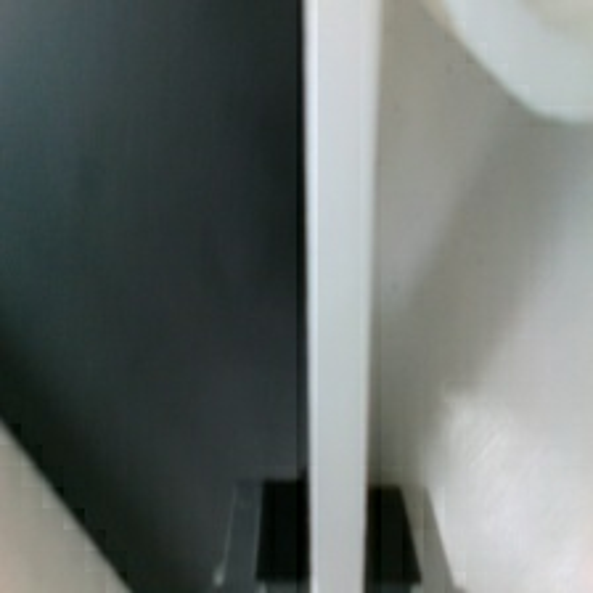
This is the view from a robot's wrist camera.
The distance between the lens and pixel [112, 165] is 3.7 inches.
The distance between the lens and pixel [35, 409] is 4.6 inches.
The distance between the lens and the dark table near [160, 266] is 3.9 inches.
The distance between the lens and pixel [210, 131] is 3.5 inches.
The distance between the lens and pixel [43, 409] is 4.5 inches.
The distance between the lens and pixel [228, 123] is 3.5 inches.
